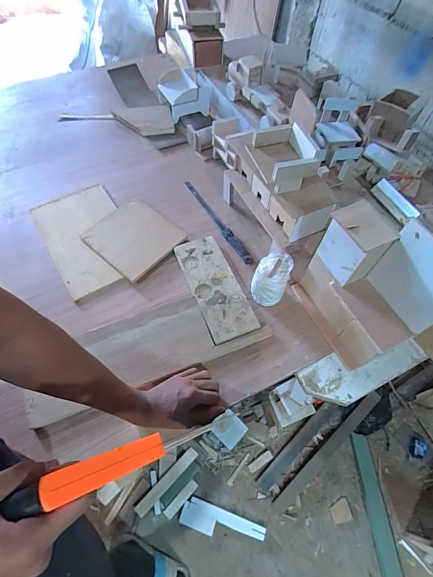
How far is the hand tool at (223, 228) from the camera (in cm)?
74.0
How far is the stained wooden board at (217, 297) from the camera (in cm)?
63.1
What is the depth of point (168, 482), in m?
1.057
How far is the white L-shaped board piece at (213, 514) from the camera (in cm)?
103.5
